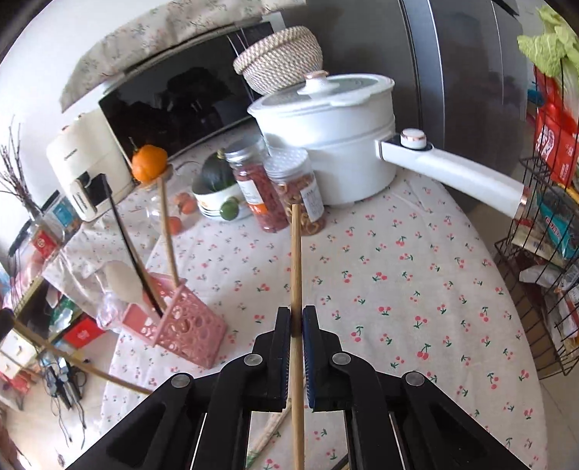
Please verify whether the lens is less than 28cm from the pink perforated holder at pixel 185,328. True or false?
true
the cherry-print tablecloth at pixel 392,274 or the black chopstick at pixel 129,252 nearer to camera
the black chopstick
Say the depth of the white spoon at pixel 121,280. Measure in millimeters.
roughly 208mm
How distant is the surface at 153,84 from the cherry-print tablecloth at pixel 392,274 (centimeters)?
roughly 59.4cm
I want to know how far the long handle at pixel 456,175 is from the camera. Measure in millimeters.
roughly 214mm
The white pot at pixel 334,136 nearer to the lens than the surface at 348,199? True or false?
true
